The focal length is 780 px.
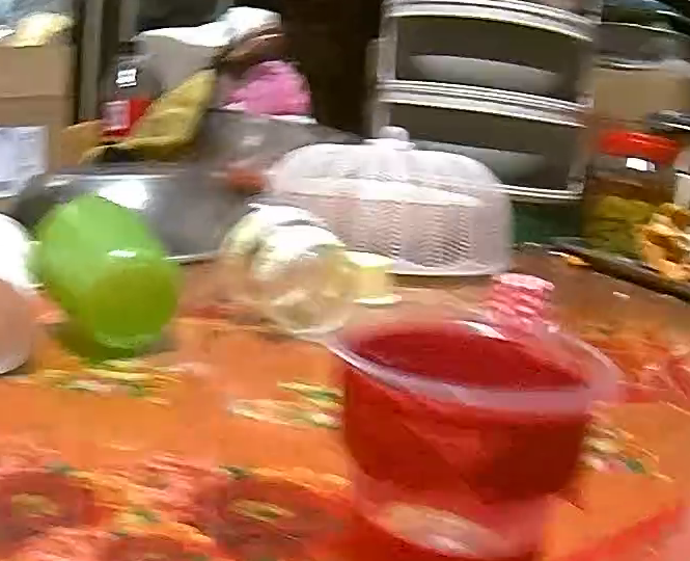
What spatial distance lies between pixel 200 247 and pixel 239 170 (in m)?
0.263

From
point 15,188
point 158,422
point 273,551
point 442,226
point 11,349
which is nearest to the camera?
point 273,551

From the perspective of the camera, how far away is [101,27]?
1.224m

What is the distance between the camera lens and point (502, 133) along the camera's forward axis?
0.794m

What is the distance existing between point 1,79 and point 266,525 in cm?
62.6

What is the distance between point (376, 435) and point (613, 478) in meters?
0.158

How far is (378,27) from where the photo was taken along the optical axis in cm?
158.1

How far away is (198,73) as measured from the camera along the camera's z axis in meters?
0.850

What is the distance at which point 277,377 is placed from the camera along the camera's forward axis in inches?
14.13

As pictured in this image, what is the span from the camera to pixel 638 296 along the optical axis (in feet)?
2.091

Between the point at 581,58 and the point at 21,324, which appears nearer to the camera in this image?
the point at 21,324

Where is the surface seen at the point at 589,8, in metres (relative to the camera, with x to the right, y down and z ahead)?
(0.267, -0.310, 0.793)

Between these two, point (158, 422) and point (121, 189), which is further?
point (121, 189)

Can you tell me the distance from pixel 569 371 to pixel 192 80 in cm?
72.5

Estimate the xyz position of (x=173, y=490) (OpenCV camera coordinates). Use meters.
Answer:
(-0.058, 0.069, 0.248)

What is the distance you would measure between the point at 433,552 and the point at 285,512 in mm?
81

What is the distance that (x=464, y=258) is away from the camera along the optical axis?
1.954 feet

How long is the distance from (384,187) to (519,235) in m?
0.242

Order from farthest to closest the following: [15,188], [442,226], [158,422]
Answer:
[15,188] → [442,226] → [158,422]

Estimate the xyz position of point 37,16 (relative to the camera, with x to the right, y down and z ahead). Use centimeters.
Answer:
(-32.6, -30.4, 77.0)

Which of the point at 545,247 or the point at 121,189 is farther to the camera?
the point at 545,247

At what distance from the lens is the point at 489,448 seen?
0.159 m

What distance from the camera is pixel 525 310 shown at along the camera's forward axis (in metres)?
0.473
